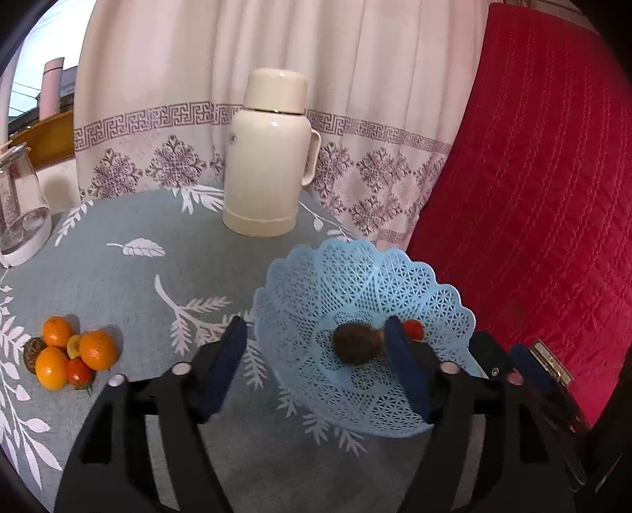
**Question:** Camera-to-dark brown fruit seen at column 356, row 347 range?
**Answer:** Around 7.8 inches.

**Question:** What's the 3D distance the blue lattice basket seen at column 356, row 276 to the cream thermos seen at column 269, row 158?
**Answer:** Around 7.5 inches.

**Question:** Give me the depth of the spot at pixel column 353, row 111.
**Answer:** Around 23.8 inches.

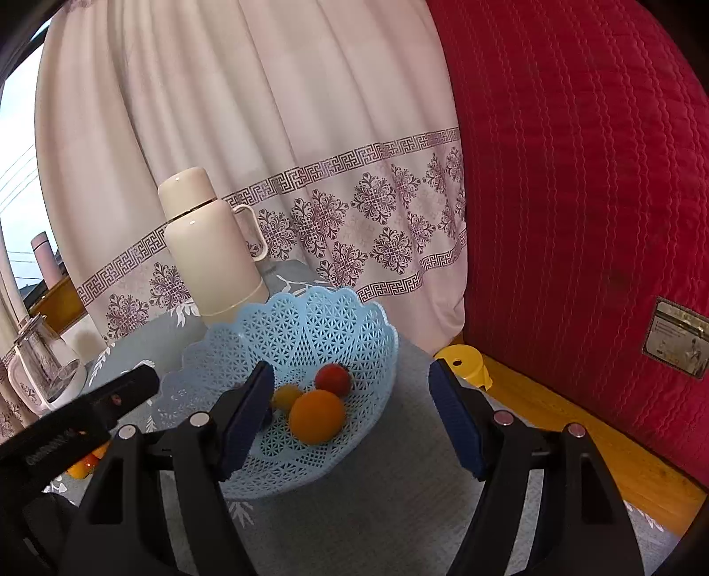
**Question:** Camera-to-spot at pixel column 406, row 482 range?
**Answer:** Around 5.2 inches.

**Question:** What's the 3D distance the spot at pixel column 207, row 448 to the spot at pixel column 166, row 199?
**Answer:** Around 15.5 inches.

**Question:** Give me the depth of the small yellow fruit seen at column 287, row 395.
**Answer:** Around 7.8 inches.

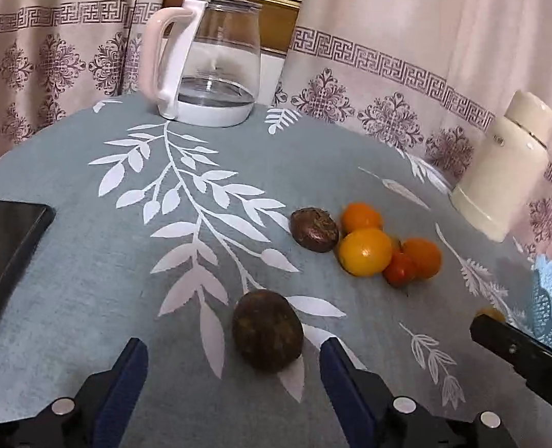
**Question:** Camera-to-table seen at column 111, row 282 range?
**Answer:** Around 6.5 inches.

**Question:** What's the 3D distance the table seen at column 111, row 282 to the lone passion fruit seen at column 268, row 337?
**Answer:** Around 3.8 inches.

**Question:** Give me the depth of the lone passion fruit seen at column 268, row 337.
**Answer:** Around 5.7 inches.

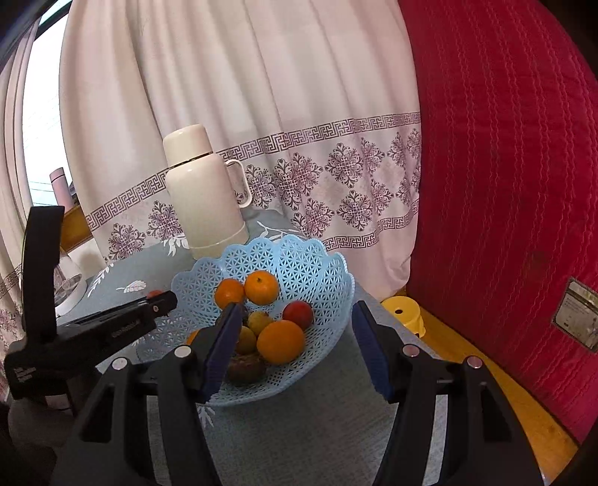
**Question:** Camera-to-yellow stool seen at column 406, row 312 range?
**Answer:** Around 36.5 inches.

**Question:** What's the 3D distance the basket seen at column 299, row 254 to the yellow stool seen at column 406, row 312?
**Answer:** Around 34.2 inches.

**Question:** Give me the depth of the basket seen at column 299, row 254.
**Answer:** Around 10.6 inches.

